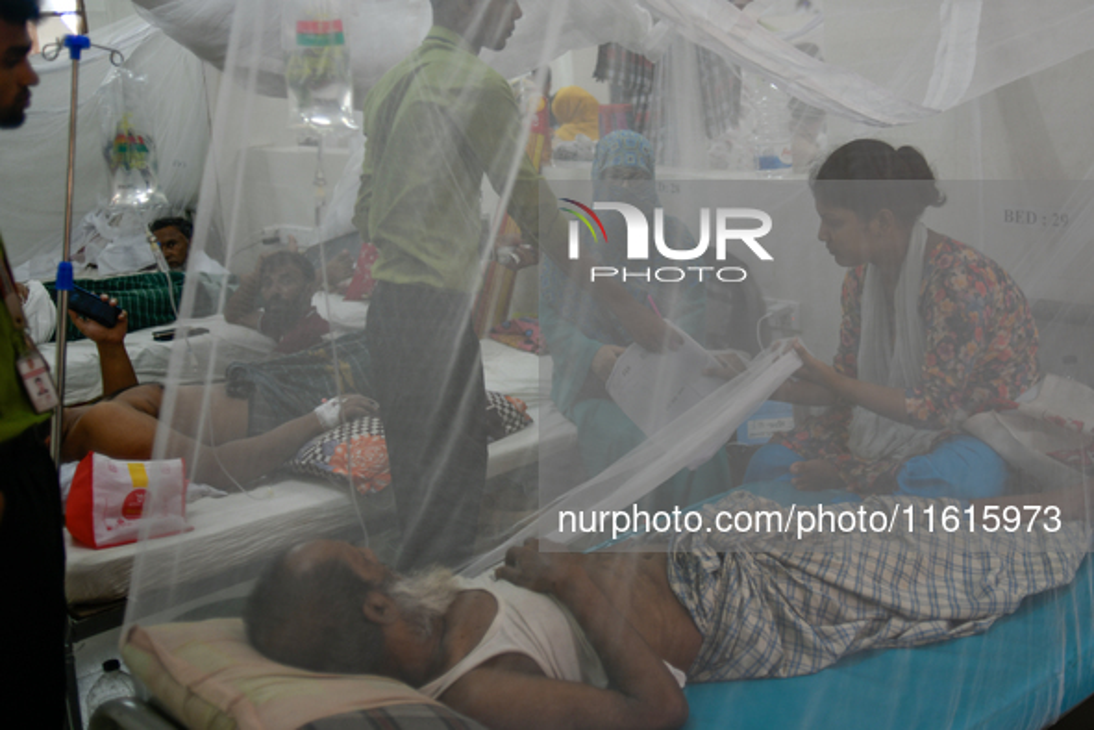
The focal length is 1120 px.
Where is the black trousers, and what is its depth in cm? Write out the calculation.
Pixel: (430, 419)
Endpoints: (419, 286), (445, 564)
Size in the image = √((445 − 419)² + (564 − 286)²) = 279 px
Physical size ≈ 64.4 cm
Depth = focal length × physical size ÷ size in the image = 1120 × 64.4 ÷ 279 = 258.5 cm
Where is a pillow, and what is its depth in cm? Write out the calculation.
Pixel: (371, 445)
Endpoints: (285, 467), (526, 412)
Size in the image = √((526 − 285)² + (467 − 412)²) = 247 px
Physical size ≈ 58.4 cm
Depth = focal length × physical size ÷ size in the image = 1120 × 58.4 ÷ 247 = 264.8 cm
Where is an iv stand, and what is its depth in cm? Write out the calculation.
Pixel: (69, 191)
Endpoints: (54, 462), (76, 36)
Size in the image = √((76 − 54)² + (462 − 36)²) = 427 px
Physical size ≈ 104.9 cm
Depth = focal length × physical size ÷ size in the image = 1120 × 104.9 ÷ 427 = 275.1 cm
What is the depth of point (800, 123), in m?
2.589
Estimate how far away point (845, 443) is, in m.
2.688
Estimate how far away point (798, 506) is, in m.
2.733
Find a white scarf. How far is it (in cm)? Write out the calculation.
Pixel: (891, 360)
Endpoints: (882, 458), (917, 223)
Size in the image = √((917 − 882)² + (458 − 223)²) = 238 px
Physical size ≈ 56.2 cm
Depth = focal length × physical size ÷ size in the image = 1120 × 56.2 ÷ 238 = 264.5 cm
